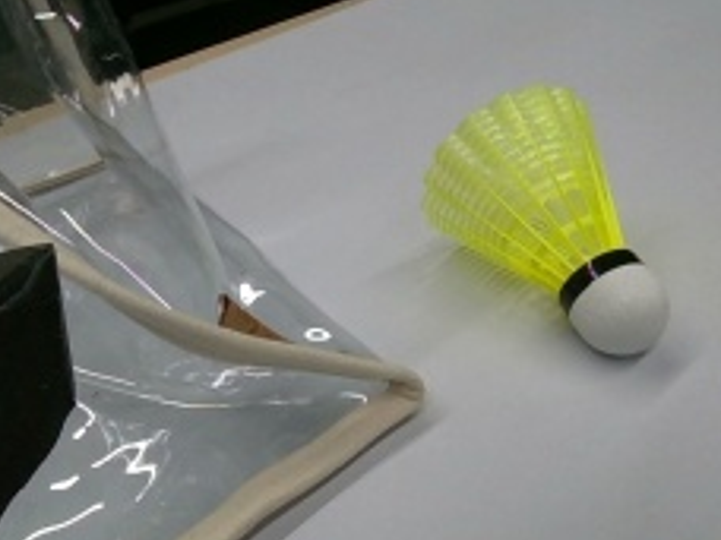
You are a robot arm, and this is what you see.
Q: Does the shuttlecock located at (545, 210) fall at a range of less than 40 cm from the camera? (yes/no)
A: Yes.
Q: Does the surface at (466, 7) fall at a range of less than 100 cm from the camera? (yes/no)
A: Yes.
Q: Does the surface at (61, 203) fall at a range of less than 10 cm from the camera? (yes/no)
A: No.
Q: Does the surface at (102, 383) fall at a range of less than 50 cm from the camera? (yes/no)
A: Yes.
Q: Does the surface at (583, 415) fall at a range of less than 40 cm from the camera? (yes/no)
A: Yes.
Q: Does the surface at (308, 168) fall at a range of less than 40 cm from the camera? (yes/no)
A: Yes.
